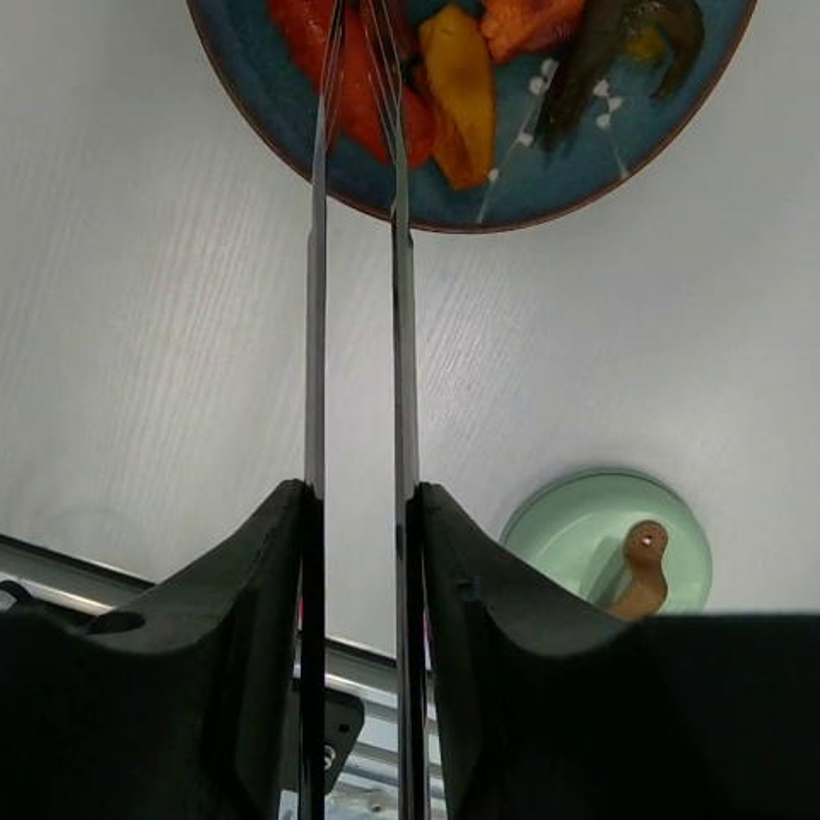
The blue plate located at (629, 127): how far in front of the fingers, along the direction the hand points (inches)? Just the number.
6.9

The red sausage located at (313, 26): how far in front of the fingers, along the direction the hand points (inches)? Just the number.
6.9

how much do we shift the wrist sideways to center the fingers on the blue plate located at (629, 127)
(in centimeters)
right by 10.1

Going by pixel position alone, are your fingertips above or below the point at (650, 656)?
above

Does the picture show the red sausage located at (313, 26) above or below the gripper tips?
above

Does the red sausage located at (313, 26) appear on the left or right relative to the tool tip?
left

